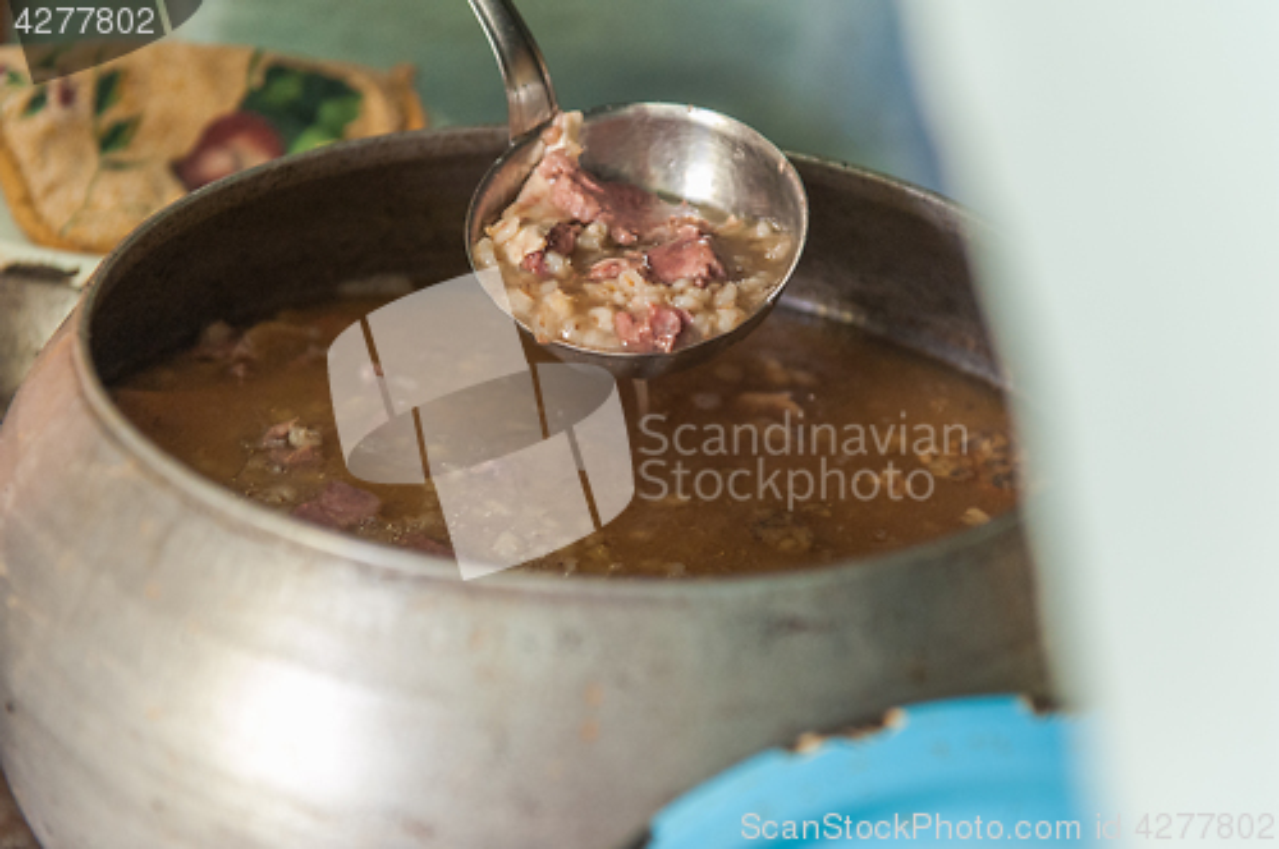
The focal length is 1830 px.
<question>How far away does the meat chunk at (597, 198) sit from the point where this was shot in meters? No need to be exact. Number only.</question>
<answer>0.59</answer>
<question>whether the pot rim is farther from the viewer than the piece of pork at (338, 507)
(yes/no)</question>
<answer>no</answer>
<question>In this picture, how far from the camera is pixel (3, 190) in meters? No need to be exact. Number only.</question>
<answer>0.70</answer>
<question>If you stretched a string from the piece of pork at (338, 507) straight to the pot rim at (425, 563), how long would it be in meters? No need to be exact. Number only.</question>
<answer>0.14</answer>
